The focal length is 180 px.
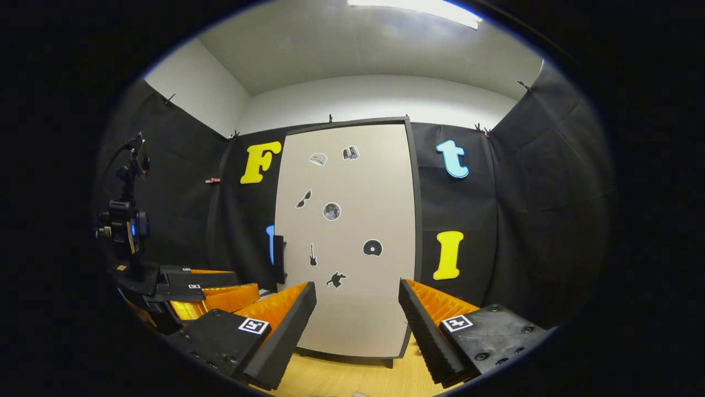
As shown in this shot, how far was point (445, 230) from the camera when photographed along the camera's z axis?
0.893 m

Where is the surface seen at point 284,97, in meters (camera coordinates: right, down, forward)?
(-0.687, -1.182, 1.368)

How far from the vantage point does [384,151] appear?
43.9 cm

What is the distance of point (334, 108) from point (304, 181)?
110.9 centimetres

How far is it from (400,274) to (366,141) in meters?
0.394

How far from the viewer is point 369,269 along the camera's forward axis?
1.245 feet

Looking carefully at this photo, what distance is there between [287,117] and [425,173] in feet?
4.022

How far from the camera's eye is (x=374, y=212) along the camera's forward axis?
0.408m

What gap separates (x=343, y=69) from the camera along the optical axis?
1.308 m

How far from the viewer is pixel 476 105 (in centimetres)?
112.8

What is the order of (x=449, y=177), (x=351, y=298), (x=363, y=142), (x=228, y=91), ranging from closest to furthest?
1. (x=351, y=298)
2. (x=363, y=142)
3. (x=449, y=177)
4. (x=228, y=91)

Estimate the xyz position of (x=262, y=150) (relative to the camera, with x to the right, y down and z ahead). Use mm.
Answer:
(-636, -415, 1066)

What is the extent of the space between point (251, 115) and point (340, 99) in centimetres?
91.9

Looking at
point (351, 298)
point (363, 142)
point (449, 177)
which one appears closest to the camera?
point (351, 298)

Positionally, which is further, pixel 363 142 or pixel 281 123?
pixel 281 123

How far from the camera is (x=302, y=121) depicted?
1238 mm

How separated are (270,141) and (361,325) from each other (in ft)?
4.186

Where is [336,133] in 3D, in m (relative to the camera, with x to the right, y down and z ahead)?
(-0.052, -0.236, 0.488)

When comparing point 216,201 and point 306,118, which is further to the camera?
point 306,118

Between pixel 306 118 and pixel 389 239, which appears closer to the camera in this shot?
pixel 389 239

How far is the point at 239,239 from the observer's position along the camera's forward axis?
3.066 feet

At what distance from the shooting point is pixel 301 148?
50.4cm

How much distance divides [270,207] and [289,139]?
58.2 centimetres
